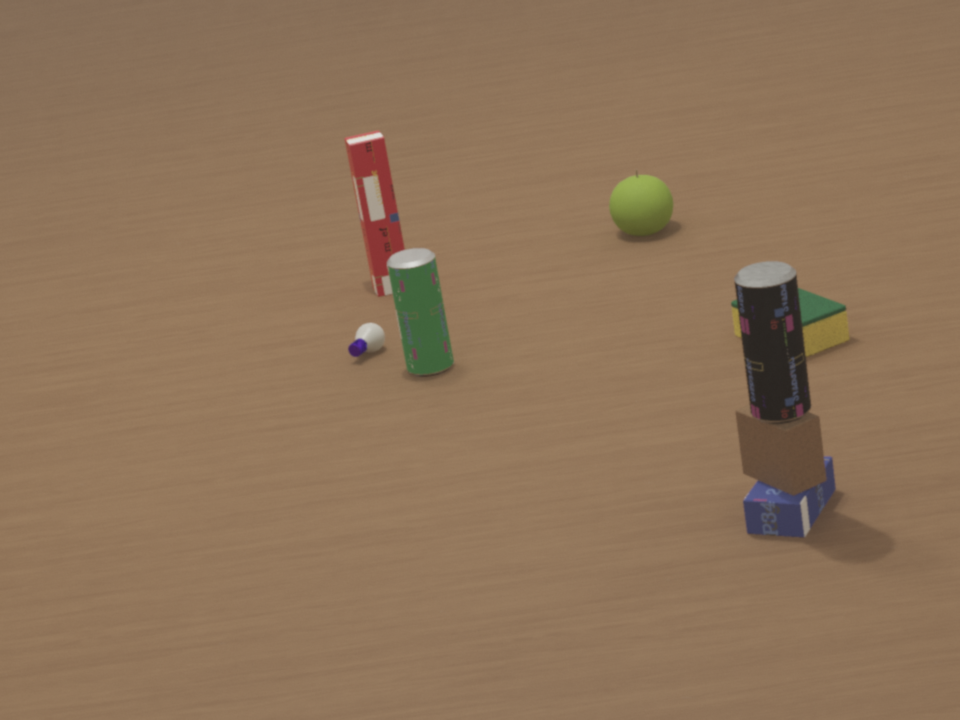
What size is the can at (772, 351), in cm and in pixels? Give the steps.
Physical size ≈ 14.1 cm
Endpoints: (763, 262), (781, 423)
Size in pixels = √((781 − 763)² + (423 − 262)²) = 162 px
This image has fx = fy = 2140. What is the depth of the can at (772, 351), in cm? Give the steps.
Depth = focal length × physical size / size in pixels = 2140 × 14.1 / 162 = 186.3 cm
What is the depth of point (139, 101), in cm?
375.0
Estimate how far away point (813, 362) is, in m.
2.214
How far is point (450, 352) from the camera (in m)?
2.353
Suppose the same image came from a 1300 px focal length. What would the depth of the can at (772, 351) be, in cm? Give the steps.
Depth = focal length × physical size / size in pixels = 1300 × 14.1 / 162 = 113.1 cm
